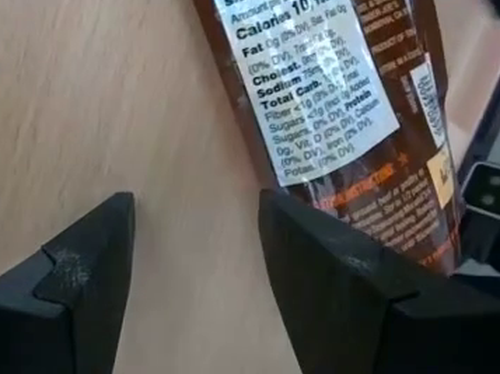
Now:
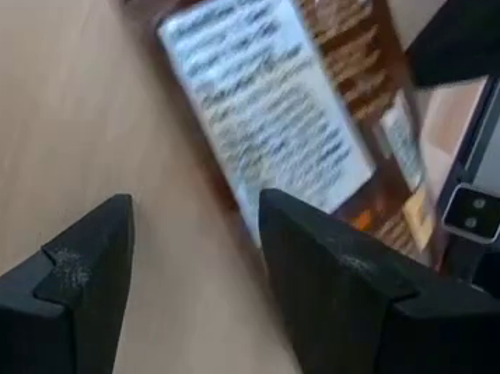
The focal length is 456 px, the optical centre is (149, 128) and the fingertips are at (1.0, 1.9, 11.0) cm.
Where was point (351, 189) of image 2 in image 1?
[378, 137]
